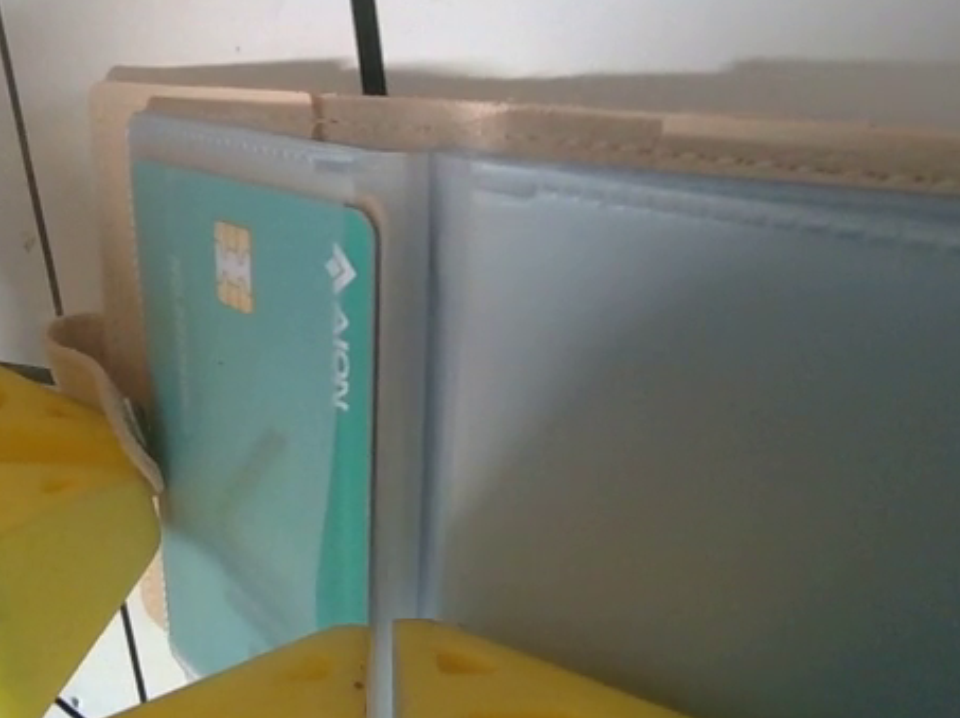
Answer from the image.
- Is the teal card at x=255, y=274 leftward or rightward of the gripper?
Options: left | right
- left
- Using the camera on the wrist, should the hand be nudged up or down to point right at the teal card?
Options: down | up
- up
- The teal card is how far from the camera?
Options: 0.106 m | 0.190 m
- 0.106 m
